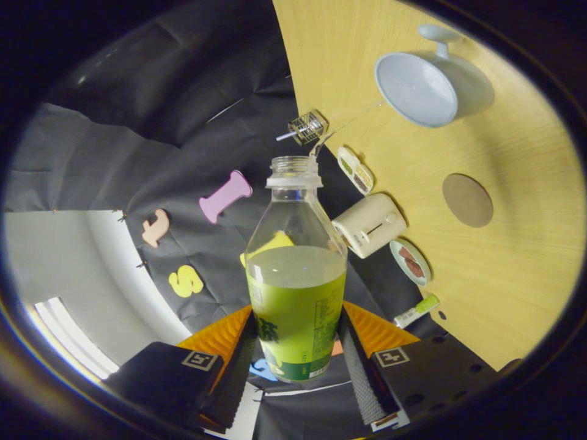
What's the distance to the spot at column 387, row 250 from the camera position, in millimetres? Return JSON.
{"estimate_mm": 747}
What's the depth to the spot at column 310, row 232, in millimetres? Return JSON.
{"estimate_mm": 99}
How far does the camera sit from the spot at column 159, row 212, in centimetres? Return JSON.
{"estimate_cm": 94.6}
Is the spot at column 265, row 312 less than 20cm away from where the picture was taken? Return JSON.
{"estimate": true}
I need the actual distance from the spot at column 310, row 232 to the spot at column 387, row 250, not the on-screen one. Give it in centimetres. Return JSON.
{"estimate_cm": 76.6}
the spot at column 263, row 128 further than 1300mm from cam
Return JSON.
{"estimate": false}
